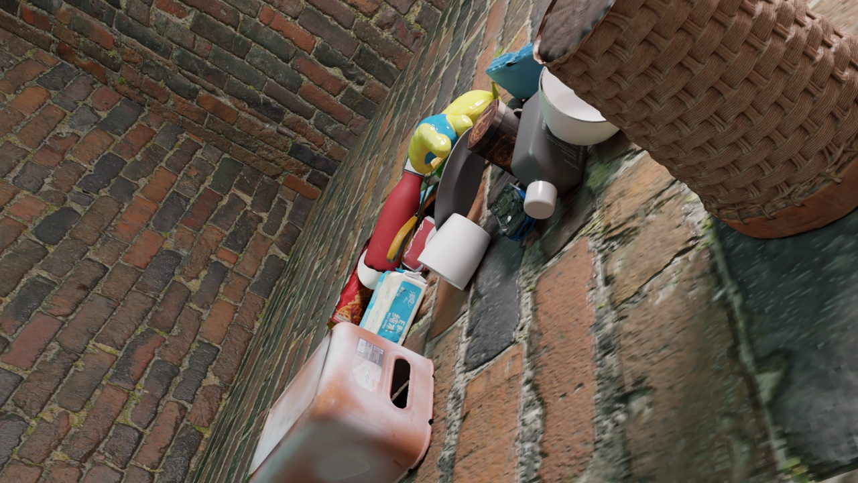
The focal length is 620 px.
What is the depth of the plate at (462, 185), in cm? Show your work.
Opposite edges: (469, 129), (438, 229)
Actual span ≈ 16.2 cm
Apparent span = √((469 - 438)² + (229 - 129)²) = 105 px
Depth = focal length × actual span / apparent span = 620 × 16.2 / 105 = 95.7 cm
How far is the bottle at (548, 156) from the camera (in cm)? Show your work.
Opposite edges: (537, 92), (536, 219)
Actual span ≈ 15.8 cm
Apparent span = √((537 - 536)² + (219 - 92)²) = 127 px
Depth = focal length × actual span / apparent span = 620 × 15.8 / 127 = 77.1 cm
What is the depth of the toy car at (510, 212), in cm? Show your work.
Opposite edges: (502, 188), (524, 238)
Actual span ≈ 7.2 cm
Apparent span = √((524 - 502)² + (238 - 188)²) = 55 px
Depth = focal length × actual span / apparent span = 620 × 7.2 / 55 = 81.2 cm
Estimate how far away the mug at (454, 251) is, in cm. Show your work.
Opposite edges: (474, 223), (439, 276)
Actual span ≈ 9.6 cm
Apparent span = √((474 - 439)² + (276 - 223)²) = 64 px
Depth = focal length × actual span / apparent span = 620 × 9.6 / 64 = 93.0 cm
